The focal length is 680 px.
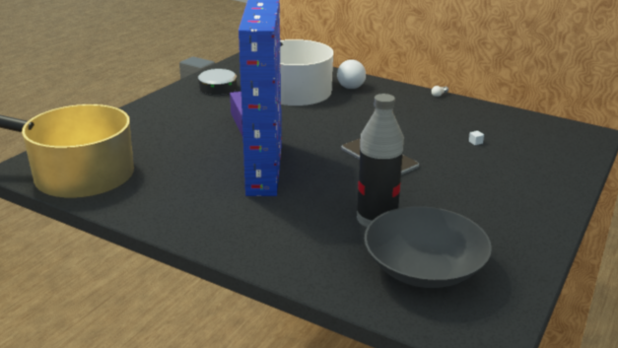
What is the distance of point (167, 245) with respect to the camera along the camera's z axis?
104.3 cm

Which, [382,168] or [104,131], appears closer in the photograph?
[382,168]

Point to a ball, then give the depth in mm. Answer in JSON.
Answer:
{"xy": [351, 74], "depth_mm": 1544}

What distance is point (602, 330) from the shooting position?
219.5 centimetres

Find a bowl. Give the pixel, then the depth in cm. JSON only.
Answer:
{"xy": [427, 245], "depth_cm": 103.2}

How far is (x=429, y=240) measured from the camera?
1.037 metres

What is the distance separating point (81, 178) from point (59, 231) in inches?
65.81

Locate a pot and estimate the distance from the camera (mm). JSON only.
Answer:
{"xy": [66, 129], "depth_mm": 1267}

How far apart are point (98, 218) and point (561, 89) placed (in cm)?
106.0

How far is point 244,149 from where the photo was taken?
1124 mm

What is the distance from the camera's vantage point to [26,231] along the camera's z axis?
8.862ft

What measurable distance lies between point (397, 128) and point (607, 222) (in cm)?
88.1

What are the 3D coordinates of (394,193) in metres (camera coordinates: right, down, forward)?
(0.133, 0.031, 1.058)

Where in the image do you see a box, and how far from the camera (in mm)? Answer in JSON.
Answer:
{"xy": [261, 94], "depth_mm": 1076}

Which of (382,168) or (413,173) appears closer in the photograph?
(382,168)

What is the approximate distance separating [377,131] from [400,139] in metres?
0.039

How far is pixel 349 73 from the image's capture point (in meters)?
1.545

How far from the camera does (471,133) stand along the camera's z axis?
1.340m

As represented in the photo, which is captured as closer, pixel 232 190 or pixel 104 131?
pixel 232 190

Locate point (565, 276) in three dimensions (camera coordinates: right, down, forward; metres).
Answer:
(0.374, 0.150, 0.984)

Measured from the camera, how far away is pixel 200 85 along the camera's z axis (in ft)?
5.076
